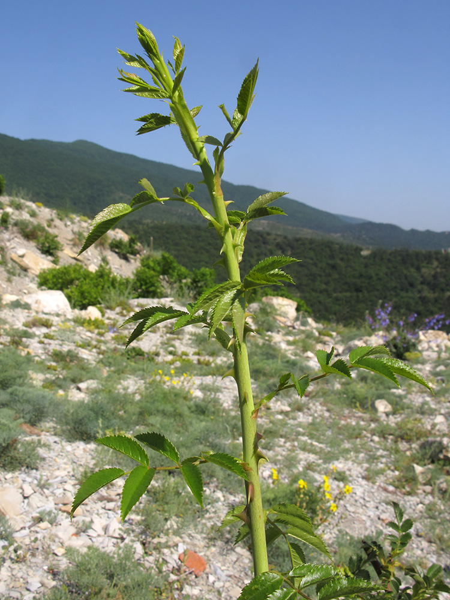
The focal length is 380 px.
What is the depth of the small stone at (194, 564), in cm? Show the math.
Endpoints: (181, 553), (202, 573)
True span ≈ 18.0 cm
Apparent span = √((202 - 181)² + (573 - 553)²) = 29 px
Distance = focal length × true span / apparent span = 380 × 18.0 / 29 = 235.9 cm
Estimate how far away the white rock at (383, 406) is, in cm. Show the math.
Endpoints: (374, 406), (391, 406)
True span ≈ 23.3 cm
Apparent span = 391 - 374 = 17 px
Distance = focal length × true span / apparent span = 380 × 23.3 / 17 = 520.8 cm
